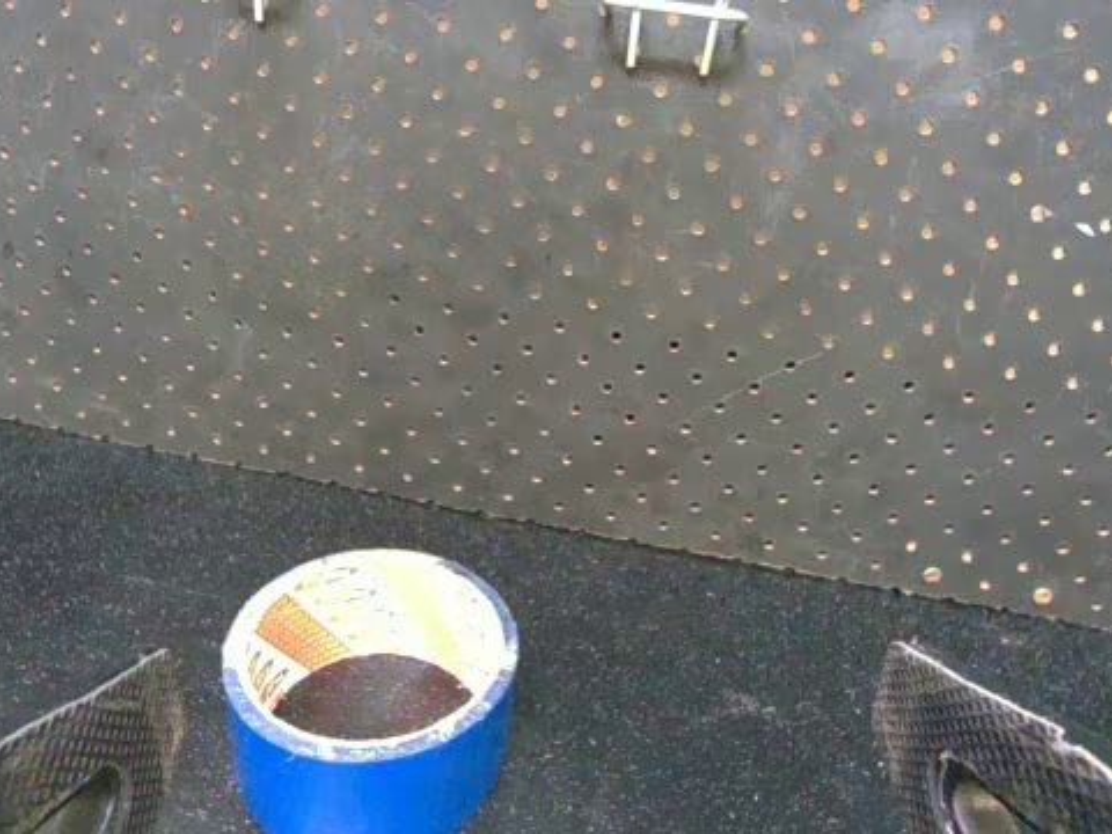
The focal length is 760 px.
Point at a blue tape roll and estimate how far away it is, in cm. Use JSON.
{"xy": [408, 784], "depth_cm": 20.9}
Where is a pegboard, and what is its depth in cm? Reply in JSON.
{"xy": [816, 311], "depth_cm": 31.9}
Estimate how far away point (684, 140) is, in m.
0.302
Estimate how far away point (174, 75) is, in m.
0.325
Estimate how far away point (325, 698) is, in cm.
27.5
